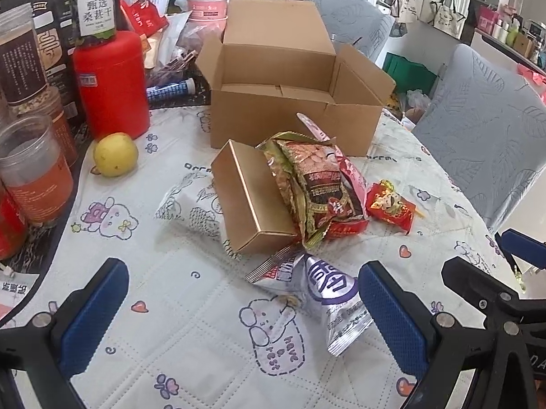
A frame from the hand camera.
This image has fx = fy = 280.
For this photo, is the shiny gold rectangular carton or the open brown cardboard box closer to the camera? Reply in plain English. The shiny gold rectangular carton sits closer.
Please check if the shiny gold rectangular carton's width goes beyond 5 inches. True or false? false
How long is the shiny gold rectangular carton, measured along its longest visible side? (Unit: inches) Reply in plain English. I make the shiny gold rectangular carton about 4.3 inches.
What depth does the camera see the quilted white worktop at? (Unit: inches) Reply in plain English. Roughly 8.0 inches.
